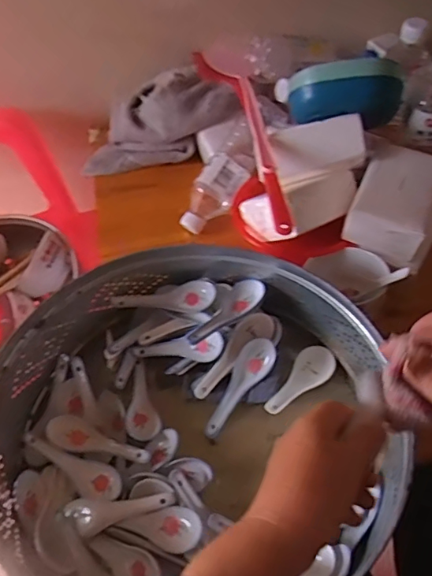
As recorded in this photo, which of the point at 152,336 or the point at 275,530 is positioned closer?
the point at 275,530

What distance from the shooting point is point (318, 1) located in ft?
2.89

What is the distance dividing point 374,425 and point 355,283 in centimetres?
27.4

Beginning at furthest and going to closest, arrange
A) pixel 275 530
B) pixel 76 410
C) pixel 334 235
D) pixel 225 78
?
pixel 225 78 → pixel 334 235 → pixel 76 410 → pixel 275 530

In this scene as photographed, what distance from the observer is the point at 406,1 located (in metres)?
0.95

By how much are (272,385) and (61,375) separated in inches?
9.58

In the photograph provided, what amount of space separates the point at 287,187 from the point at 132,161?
0.930 feet

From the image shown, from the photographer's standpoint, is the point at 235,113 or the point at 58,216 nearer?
the point at 235,113

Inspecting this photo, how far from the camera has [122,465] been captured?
533mm

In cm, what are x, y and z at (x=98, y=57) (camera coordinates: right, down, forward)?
(-19.2, -37.8, 84.9)

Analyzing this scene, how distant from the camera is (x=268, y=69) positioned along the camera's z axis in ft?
2.36

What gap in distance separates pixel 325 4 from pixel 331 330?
61.8cm

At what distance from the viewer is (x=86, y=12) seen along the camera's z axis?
2.597 feet

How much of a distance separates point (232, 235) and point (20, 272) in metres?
0.33

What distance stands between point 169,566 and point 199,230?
432 millimetres

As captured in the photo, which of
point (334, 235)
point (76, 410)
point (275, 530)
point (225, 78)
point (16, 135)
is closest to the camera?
point (275, 530)

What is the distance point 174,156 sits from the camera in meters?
0.82

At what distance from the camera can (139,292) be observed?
63.5 centimetres

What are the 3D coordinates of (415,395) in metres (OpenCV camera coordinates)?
(0.146, 0.079, 0.373)

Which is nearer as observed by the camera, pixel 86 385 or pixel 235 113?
pixel 86 385

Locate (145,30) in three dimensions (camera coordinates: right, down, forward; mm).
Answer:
(-111, -404, 810)

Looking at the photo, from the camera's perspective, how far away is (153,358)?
2.030 feet

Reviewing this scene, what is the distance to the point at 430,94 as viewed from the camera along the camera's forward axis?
0.67 metres
